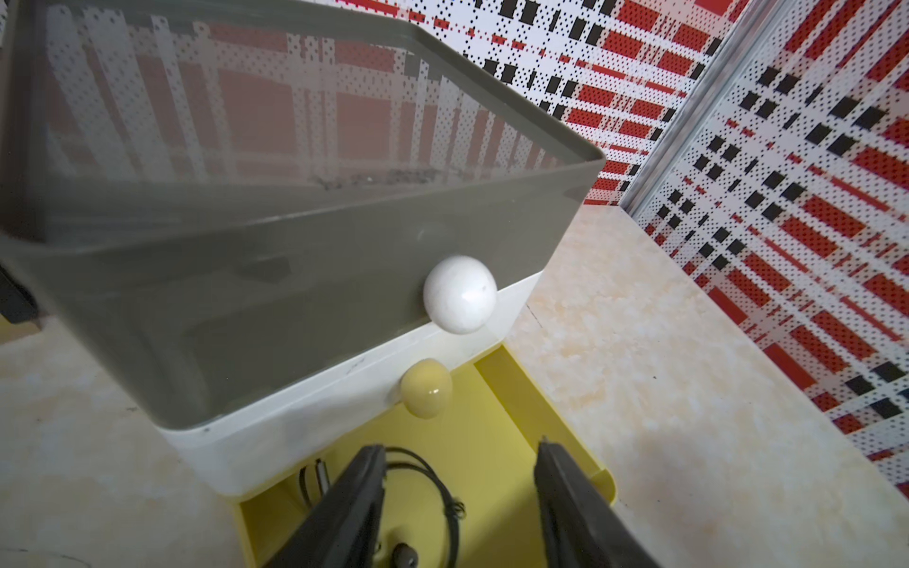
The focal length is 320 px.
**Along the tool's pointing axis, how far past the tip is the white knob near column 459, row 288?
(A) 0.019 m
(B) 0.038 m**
B

